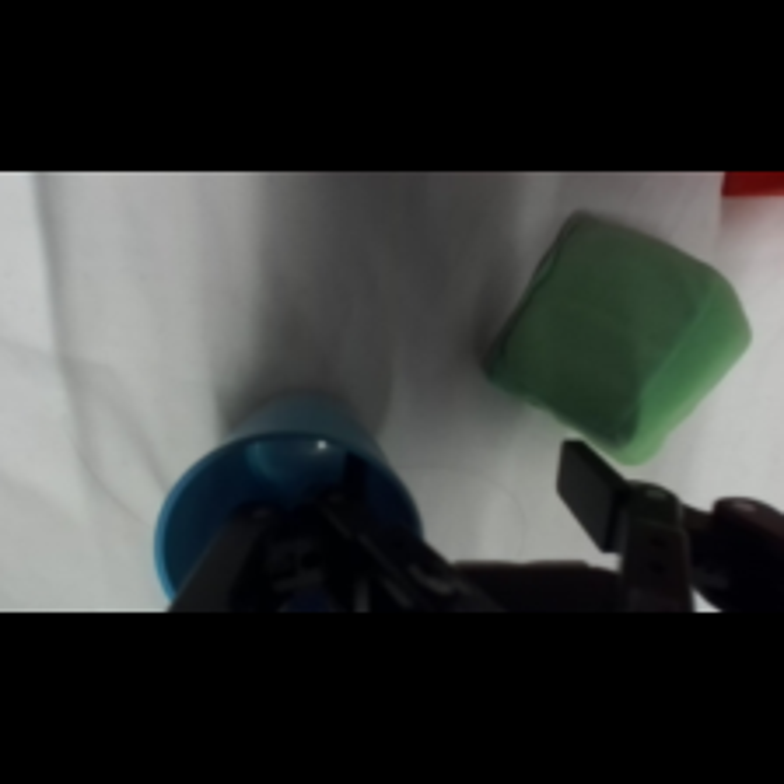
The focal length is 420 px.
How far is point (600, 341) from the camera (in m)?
0.17
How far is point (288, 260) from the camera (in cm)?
18.4
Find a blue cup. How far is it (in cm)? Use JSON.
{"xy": [295, 449], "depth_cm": 20.4}
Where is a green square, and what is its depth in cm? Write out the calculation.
Pixel: (617, 334)
Opposite edges: (534, 283), (710, 391)
Size in pixels = √((710 − 534)² + (391 − 283)²) = 206 px
Actual size ≈ 8.3 cm
Depth = focal length × actual size / size in pixels = 420 × 8.3 / 206 = 16.9 cm
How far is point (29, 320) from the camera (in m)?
0.18
